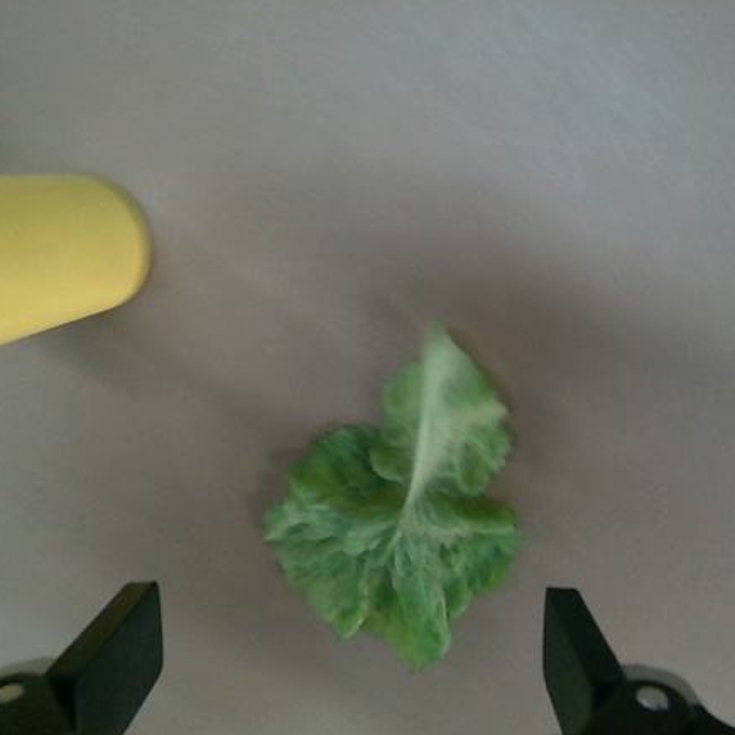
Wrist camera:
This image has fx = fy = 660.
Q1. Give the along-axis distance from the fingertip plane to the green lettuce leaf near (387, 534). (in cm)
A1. 13.6cm.

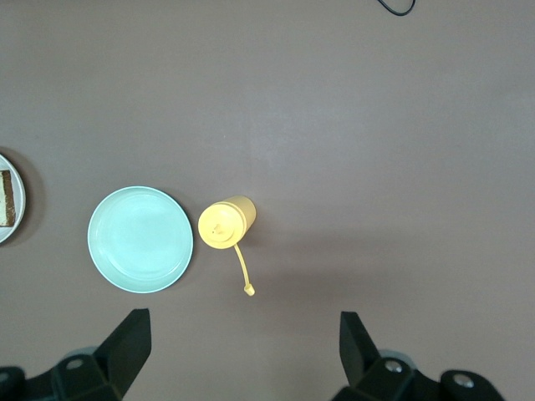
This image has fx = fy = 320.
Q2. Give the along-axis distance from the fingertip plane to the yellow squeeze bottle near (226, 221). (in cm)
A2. 27.0cm.

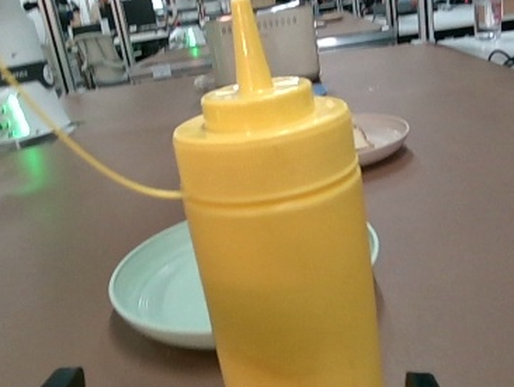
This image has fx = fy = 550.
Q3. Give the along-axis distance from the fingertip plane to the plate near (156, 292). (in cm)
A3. 23.5cm.

